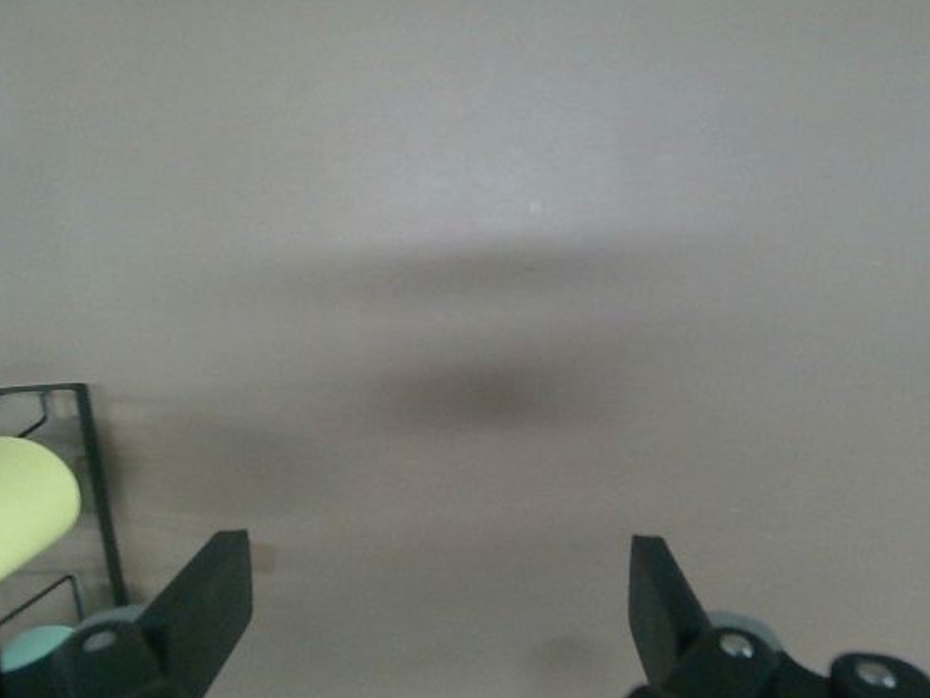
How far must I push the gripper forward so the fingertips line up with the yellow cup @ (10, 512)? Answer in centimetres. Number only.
16.1
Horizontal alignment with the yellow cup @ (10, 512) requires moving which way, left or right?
left
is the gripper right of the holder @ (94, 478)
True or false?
True.
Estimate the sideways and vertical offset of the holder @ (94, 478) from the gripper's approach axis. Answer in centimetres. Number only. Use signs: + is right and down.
[-27.3, 9.4]
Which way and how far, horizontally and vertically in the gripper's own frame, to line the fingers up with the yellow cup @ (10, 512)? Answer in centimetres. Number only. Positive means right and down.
[-23.4, 6.1]
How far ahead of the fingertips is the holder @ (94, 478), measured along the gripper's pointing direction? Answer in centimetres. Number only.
29.3
